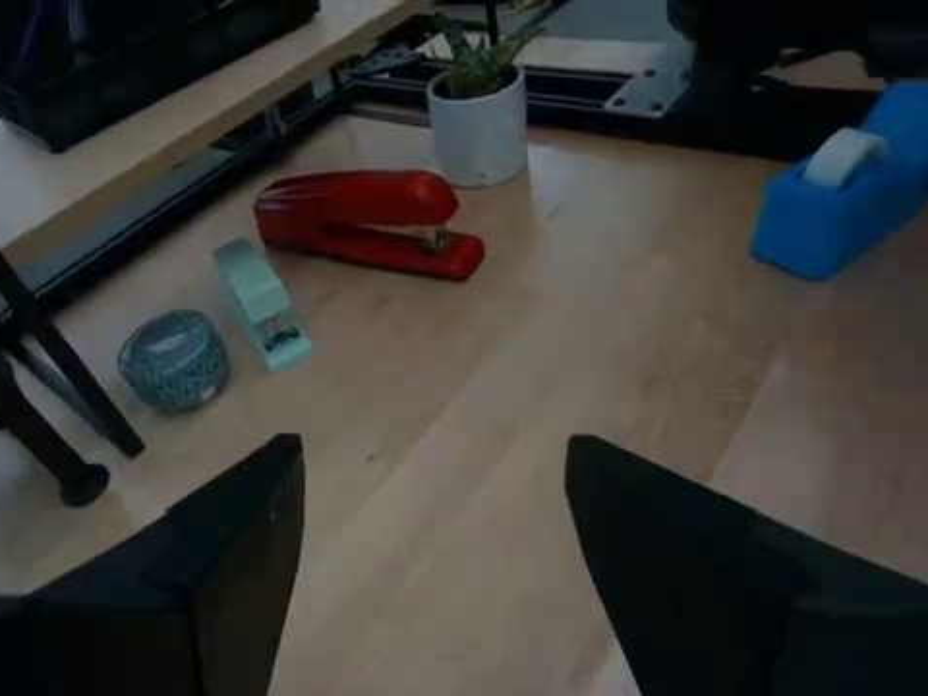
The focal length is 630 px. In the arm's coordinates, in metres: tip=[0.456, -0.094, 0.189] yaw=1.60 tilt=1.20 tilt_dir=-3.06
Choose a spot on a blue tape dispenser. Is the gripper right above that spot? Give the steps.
Blue tape dispenser: pixel (857, 173)
Where the gripper would land: below the picture
Gap right in the picture ≈ 0.233 m
Gap up in the picture ≈ 0.240 m
Picture right, in the arm's axes = (cos(yaw), sin(yaw)) = (cos(1.60), sin(1.60)) = (-0.029, 1.000)
Picture up, in the arm's axes = (-sin(yaw), cos(yaw)) = (-1.000, -0.029)
Move = gap right × picture right + gap up × picture up = 0.233 × (-0.029, 1.000) + 0.240 × (-1.000, -0.029) = (-0.247, 0.226) m
New position = tip + move = (0.456, -0.094) + (-0.247, 0.226) = (0.209, 0.132) m
Distance to move = √((-0.247)² + 0.226²) = 0.335 m
Lined up (within 0.02 m)? 0.335 ≥ 0.02, so no
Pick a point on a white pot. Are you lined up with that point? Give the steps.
White pot: pixel (476, 118)
Where the gripper would land: below the picture
Gap right in the picture ≈ 0.049 m
Gap up in the picture ≈ 0.391 m
Picture right, in the arm's axes = (cos(yaw), sin(yaw)) = (cos(1.60), sin(1.60)) = (-0.029, 1.000)
Picture up, in the arm's axes = (-sin(yaw), cos(yaw)) = (-1.000, -0.029)
Move = gap right × picture right + gap up × picture up = 0.049 × (-0.029, 1.000) + 0.391 × (-1.000, -0.029) = (-0.392, 0.038) m
New position = tip + move = (0.456, -0.094) + (-0.392, 0.038) = (0.064, -0.056) m
Distance to move = √((-0.392)² + 0.038²) = 0.394 m
Lined up (within 0.02 m)? 0.394 ≥ 0.02, so no
